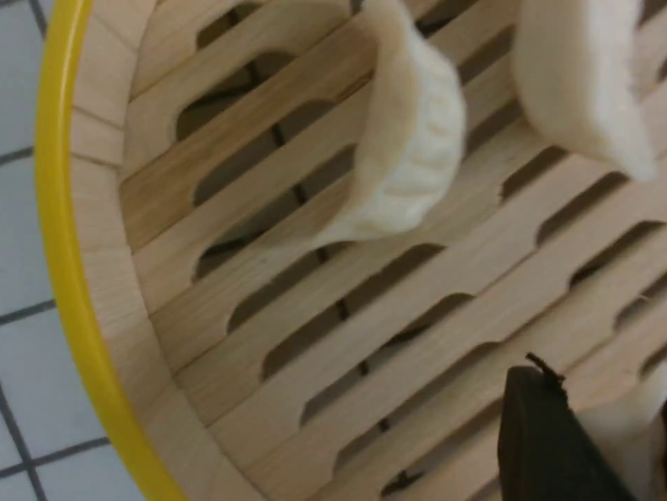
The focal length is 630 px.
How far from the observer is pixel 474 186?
0.152 meters

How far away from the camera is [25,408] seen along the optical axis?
17.4cm

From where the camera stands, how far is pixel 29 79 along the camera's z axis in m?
0.174

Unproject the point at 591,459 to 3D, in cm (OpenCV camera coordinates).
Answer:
(3.6, 2.9, 8.7)

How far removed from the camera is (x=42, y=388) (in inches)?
6.85

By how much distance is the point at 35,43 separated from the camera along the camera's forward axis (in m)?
0.173

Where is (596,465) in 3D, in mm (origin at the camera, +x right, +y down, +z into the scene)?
(36, 30, 86)

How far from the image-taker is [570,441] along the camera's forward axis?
0.090 metres

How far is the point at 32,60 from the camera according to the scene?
174mm

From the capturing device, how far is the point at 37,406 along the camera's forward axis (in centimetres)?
17.4

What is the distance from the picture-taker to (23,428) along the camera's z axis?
0.174 meters
